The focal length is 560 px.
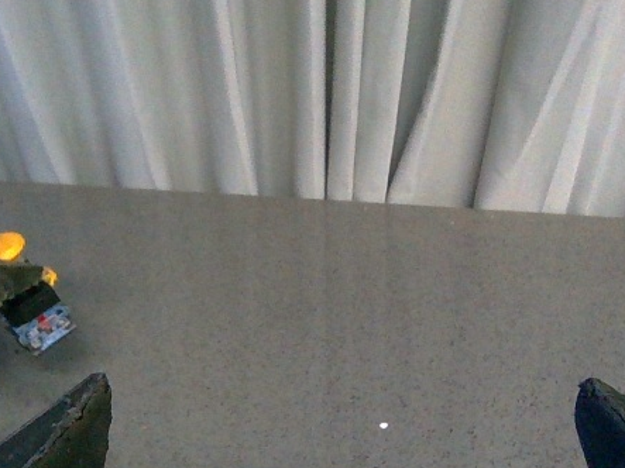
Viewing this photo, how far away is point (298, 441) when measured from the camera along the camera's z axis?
380 mm

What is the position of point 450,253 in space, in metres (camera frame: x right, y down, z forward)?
(0.145, 0.020, 0.595)

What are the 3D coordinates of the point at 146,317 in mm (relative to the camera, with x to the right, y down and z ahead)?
(-151, 76, 503)

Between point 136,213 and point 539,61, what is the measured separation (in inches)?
18.91

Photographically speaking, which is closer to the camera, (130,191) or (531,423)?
(531,423)

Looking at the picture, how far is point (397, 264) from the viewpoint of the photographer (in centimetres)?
57.7

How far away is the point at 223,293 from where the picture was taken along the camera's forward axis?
1.760 ft

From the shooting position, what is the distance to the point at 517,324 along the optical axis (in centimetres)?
48.8

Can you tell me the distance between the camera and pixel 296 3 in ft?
1.932

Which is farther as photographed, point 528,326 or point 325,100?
point 325,100

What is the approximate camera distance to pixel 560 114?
582 mm

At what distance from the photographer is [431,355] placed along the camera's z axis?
1.493ft

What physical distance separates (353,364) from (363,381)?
0.020 meters

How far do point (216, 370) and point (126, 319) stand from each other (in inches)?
4.52

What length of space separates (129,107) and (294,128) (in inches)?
8.05

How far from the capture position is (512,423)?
0.391m

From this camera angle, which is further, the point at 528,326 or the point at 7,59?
the point at 7,59

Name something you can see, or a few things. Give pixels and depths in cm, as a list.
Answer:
- white curtain (326, 64): 62.4 cm
